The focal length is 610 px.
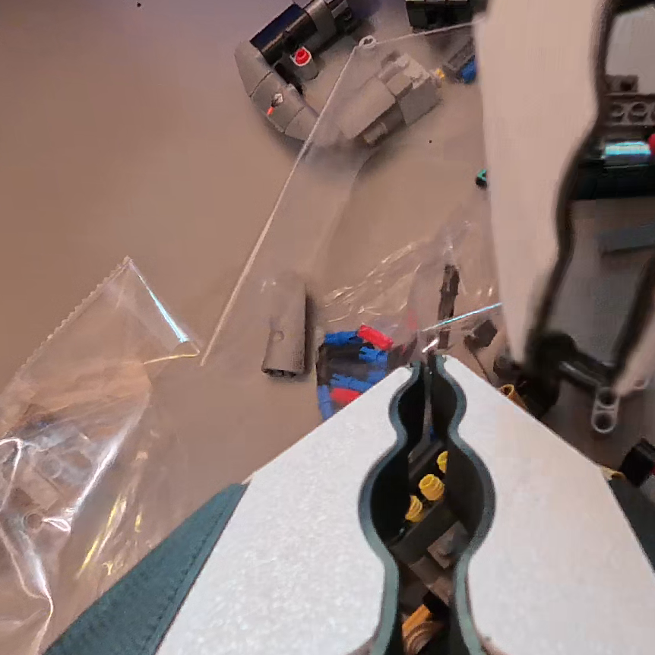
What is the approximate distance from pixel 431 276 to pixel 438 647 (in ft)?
0.417

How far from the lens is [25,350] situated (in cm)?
25.8

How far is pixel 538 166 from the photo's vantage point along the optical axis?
109mm

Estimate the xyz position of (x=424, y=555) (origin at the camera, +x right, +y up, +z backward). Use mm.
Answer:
(27, -63, -158)

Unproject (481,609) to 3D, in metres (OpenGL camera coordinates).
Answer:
(0.019, -0.034, -0.067)

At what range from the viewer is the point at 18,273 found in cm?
27.6

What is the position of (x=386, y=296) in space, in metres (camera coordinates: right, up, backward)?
(0.023, 0.010, -0.225)

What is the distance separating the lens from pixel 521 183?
11.2 centimetres

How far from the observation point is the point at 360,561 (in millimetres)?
77

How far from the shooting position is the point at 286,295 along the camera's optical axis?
0.236m

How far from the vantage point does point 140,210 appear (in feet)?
0.899

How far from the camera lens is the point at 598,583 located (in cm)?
6.8

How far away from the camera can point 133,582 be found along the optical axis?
79 mm
